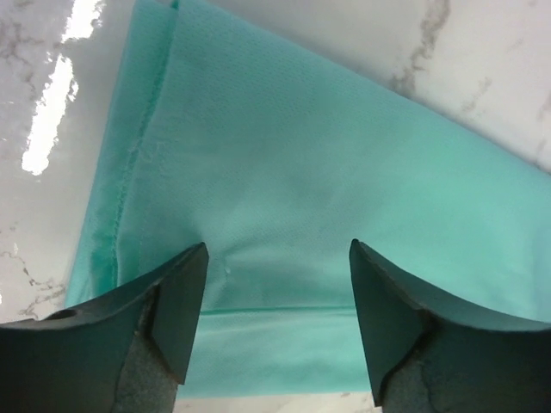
the teal cloth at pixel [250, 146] left/right of gripper	Left.
the teal cloth depth along approach from the fingertips	27 millimeters.
